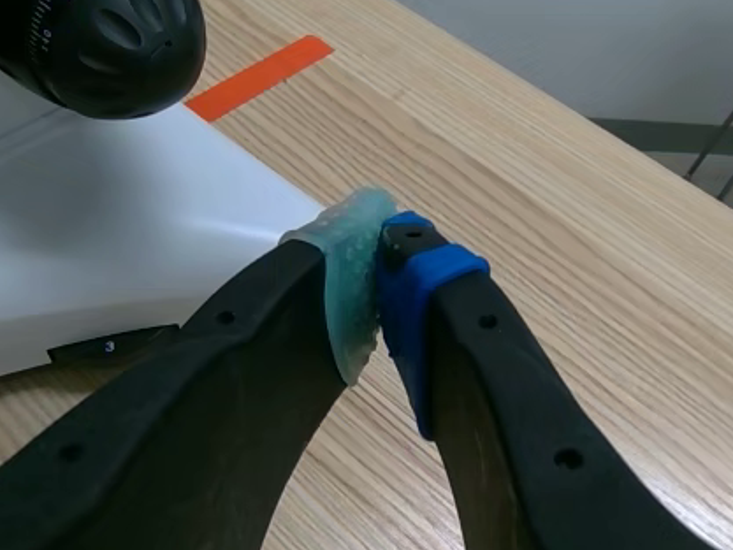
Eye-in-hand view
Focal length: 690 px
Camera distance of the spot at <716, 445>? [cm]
around 27.3 centimeters
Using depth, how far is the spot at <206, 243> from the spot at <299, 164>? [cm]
around 10.7 centimeters
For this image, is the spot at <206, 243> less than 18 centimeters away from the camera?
no
